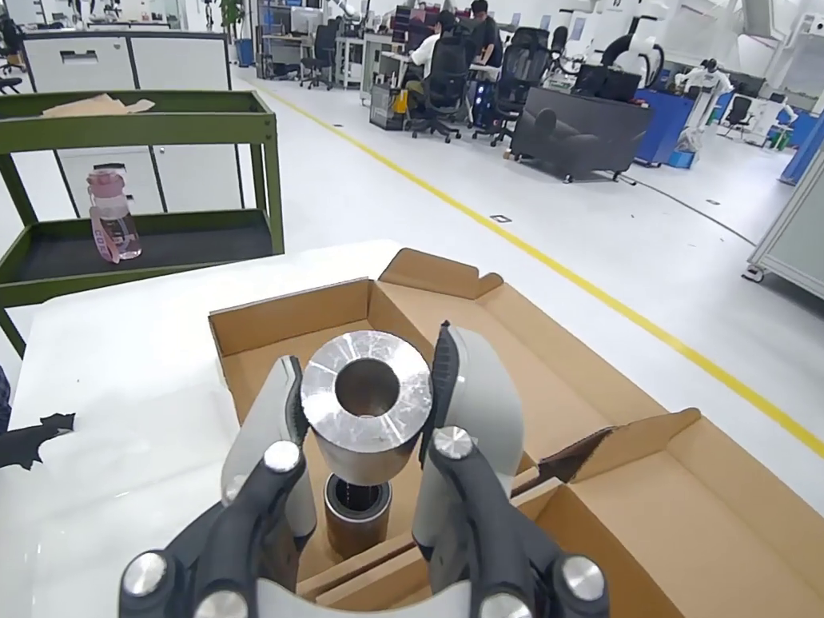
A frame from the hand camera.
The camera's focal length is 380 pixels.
Prompt: To crop the pink bottle at pixel 115,234 out of this picture while leaving the shiny metal cylinder at pixel 364,440 in, which edge, right or left, should the crop come from? Format: JSON
Response: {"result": "left"}

Prompt: Which way would a fan aimed from the pink bottle at pixel 115,234 at the shiny metal cylinder at pixel 364,440 push the air, right or left as seen by the camera? Format: JSON
Response: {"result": "right"}

Prompt: To stretch a string straight from the camera to one object, which needs the longer string, the pink bottle at pixel 115,234 or the shiny metal cylinder at pixel 364,440? Format: JSON
Response: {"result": "the pink bottle"}

